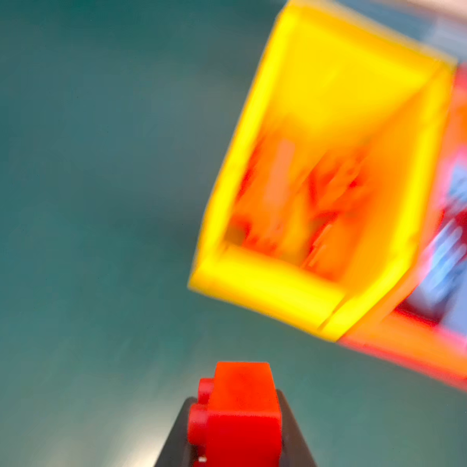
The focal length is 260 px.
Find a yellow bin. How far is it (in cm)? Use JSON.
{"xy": [345, 76], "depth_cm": 19.2}
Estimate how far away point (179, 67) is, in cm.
24.5
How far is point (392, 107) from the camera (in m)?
0.201
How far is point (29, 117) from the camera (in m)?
0.225
